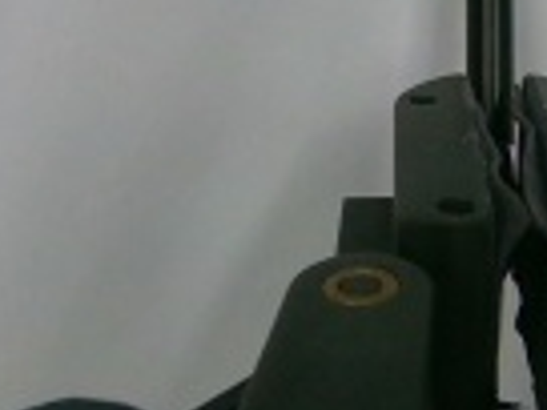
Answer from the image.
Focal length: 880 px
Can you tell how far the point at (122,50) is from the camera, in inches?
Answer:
5.0
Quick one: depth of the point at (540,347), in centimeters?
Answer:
8.6
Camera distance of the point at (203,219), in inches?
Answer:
4.9
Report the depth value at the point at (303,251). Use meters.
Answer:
0.123
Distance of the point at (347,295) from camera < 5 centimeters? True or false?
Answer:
False.
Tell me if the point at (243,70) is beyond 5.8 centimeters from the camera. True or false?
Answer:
True.
